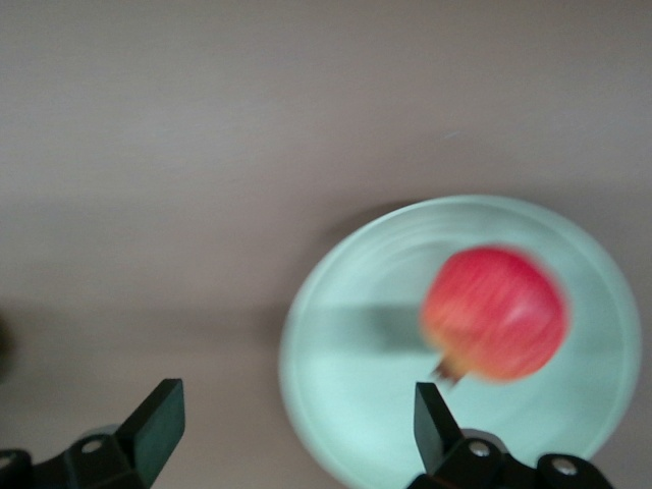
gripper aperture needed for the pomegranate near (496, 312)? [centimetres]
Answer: Somewhere near 7.9cm.
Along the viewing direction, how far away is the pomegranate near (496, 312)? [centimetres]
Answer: Estimated at 20.5cm.
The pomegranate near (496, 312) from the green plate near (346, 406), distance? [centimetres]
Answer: Straight line: 13.9cm.
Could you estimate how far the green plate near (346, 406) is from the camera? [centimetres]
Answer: 28.8cm from the camera.
